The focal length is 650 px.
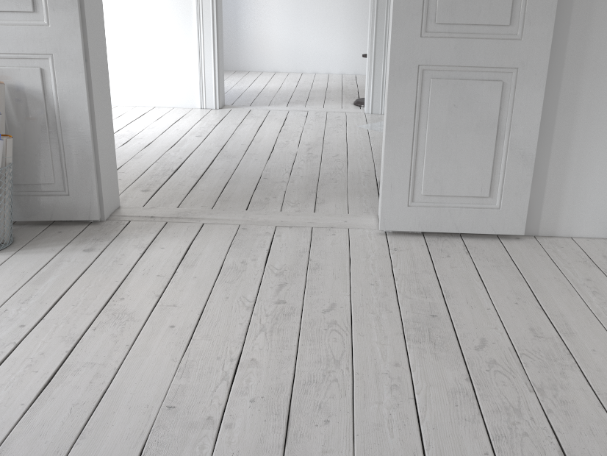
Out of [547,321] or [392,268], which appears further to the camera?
[392,268]

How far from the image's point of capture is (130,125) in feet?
17.1

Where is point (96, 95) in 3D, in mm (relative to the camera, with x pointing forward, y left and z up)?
(2963, 930, 594)

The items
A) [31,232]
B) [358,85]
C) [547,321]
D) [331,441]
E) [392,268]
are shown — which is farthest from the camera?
[358,85]

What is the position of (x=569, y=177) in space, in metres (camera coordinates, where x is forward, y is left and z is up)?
(2.92, -1.21, 0.23)

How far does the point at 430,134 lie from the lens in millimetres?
2827

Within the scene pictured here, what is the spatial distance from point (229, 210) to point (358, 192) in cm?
76

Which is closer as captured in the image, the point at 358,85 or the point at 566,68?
the point at 566,68

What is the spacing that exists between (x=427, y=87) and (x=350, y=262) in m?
0.82

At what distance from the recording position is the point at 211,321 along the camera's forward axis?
2.21 m

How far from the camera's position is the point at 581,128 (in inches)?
112

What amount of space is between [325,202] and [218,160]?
42.4 inches

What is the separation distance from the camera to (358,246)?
288cm

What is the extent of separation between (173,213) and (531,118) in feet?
5.68

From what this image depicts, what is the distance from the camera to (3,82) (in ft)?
9.07

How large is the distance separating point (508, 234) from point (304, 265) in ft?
3.39

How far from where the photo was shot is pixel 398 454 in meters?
1.59

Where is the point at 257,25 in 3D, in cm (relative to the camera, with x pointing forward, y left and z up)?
(836, 59, 259)

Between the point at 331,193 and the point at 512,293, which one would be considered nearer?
the point at 512,293

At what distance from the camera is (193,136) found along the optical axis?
4878mm

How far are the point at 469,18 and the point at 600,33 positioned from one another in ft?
1.86

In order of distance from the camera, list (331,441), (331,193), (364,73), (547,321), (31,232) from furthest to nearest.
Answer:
(364,73) → (331,193) → (31,232) → (547,321) → (331,441)

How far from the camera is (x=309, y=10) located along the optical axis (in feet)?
27.1
